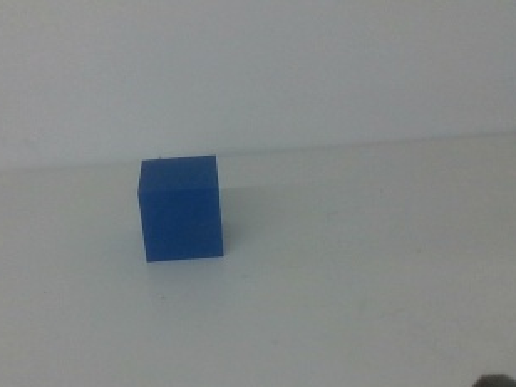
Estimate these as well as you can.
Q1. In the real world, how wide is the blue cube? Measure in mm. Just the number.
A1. 49

